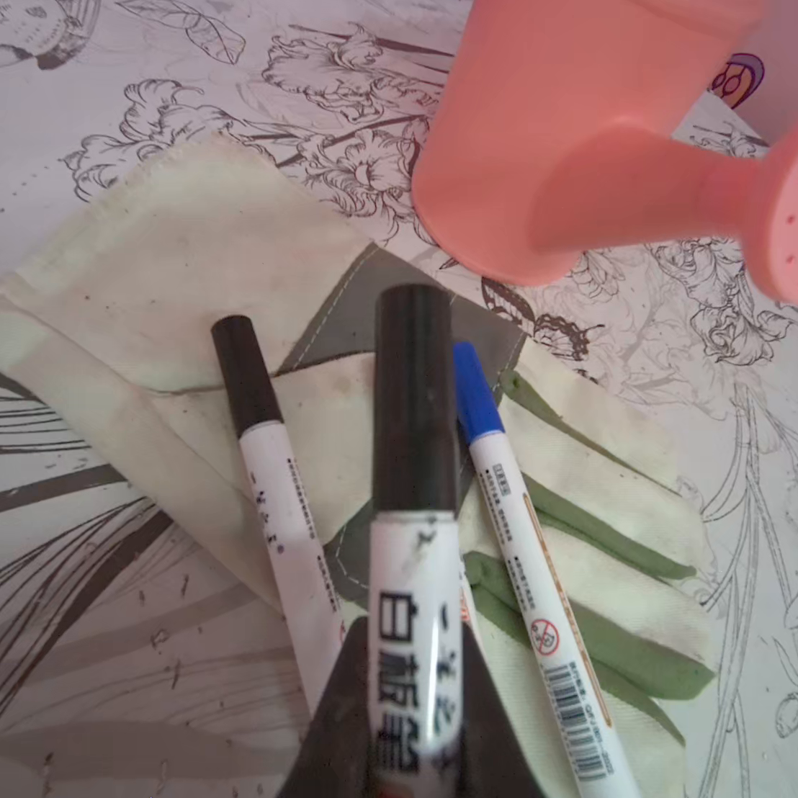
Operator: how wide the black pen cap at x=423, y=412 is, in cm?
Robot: 1.3 cm
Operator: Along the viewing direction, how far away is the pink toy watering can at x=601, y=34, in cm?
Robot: 15.0 cm
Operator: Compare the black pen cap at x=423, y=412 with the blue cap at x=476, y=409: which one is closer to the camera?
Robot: the black pen cap
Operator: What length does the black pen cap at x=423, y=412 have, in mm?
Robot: 33 mm
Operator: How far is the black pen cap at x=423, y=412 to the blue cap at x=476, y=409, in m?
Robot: 0.096 m
